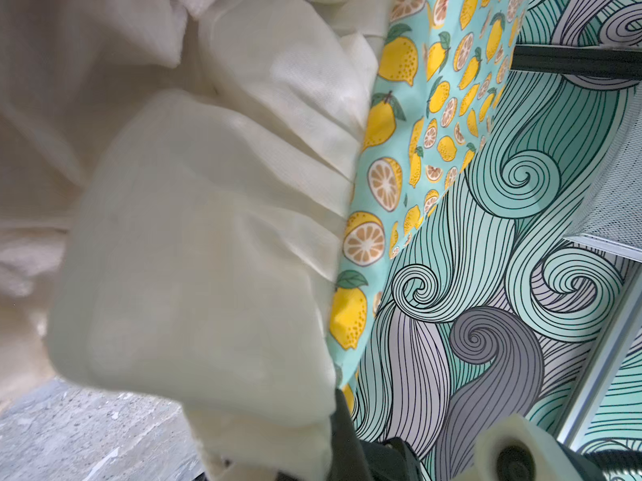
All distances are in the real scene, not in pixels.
<question>Between point (431, 193) and point (445, 304), what's the distance?</question>
<answer>approximately 18.3 inches</answer>
<question>I need the depth offset of point (517, 251) relative to point (447, 160), please.</question>
<answer>approximately 13.0 inches</answer>
<question>What depth would a depth sensor at the camera report for point (36, 213)?</question>
<answer>approximately 3.3 inches</answer>
<question>Can you measure point (447, 160) to point (553, 25)?</question>
<answer>approximately 20.7 inches</answer>
